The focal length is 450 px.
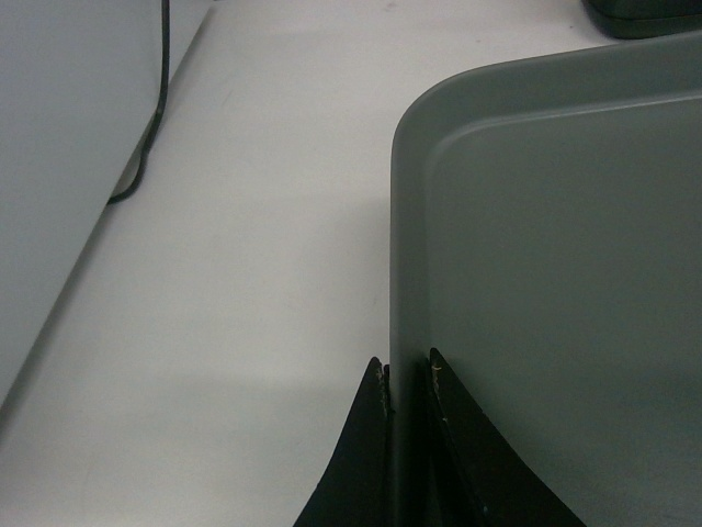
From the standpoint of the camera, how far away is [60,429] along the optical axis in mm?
182

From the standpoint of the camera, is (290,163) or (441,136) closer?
(441,136)

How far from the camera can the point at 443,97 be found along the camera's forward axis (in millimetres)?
138

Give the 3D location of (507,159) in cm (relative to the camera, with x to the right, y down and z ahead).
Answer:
(4.6, -3.5, 13.7)

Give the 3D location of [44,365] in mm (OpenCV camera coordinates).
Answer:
(-146, 44, 204)

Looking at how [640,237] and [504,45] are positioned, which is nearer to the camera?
[640,237]

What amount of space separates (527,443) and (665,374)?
34 millimetres

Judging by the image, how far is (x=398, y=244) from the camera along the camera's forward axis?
0.115 meters

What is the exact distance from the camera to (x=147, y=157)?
0.912 ft

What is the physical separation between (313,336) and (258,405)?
0.116 ft

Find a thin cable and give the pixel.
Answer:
(155, 120)

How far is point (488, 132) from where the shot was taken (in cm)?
14.3

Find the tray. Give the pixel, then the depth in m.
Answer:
(548, 275), 0.115 m

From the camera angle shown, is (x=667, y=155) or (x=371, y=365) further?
(x=667, y=155)

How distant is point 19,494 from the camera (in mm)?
166

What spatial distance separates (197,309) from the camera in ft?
0.679

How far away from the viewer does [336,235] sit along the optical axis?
0.219 meters

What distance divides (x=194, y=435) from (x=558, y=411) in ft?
0.440

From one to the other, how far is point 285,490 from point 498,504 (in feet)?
0.357
